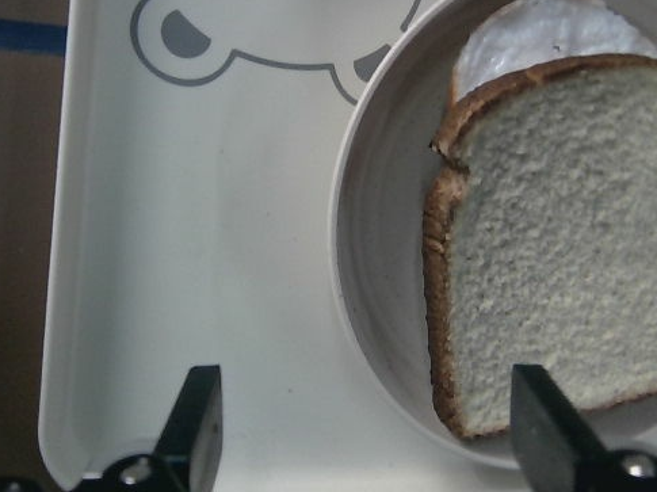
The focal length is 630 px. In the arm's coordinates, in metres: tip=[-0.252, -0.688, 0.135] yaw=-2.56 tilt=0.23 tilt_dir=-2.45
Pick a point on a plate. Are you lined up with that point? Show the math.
Plate: at (386, 166)
Going straight down, the gripper lands at: (308, 314)
Error right in the picture ≈ 0.028 m
Error up in the picture ≈ 0.052 m
Picture right, in the arm's axes = (cos(yaw), sin(yaw)) = (cos(-2.56), sin(-2.56)) = (-0.836, -0.549)
Picture up, in the arm's axes = (-sin(yaw), cos(yaw)) = (0.549, -0.836)
Move = error right × picture right + error up × picture up = 0.028 × (-0.836, -0.549) + 0.052 × (0.549, -0.836) = (0.005, -0.059) m
New position = tip + move = (-0.252, -0.688) + (0.005, -0.059) = (-0.247, -0.747) m
Distance to move = √(0.005² + (-0.059)²) = 0.059 m
Lined up (within 0.02 m)? 0.059 ≥ 0.02, so no
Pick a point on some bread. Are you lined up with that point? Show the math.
Bread: at (573, 199)
Going straight down, the gripper lands at: (308, 314)
Error right in the picture ≈ 0.088 m
Error up in the picture ≈ 0.041 m
Picture right, in the arm's axes = (cos(yaw), sin(yaw)) = (cos(-2.56), sin(-2.56)) = (-0.836, -0.549)
Picture up, in the arm's axes = (-sin(yaw), cos(yaw)) = (0.549, -0.836)
Move = error right × picture right + error up × picture up = 0.088 × (-0.836, -0.549) + 0.041 × (0.549, -0.836) = (-0.051, -0.083) m
New position = tip + move = (-0.252, -0.688) + (-0.051, -0.083) = (-0.303, -0.771) m
Distance to move = √((-0.051)² + (-0.083)²) = 0.097 m
Lined up (within 0.02 m)? 0.097 ≥ 0.02, so no
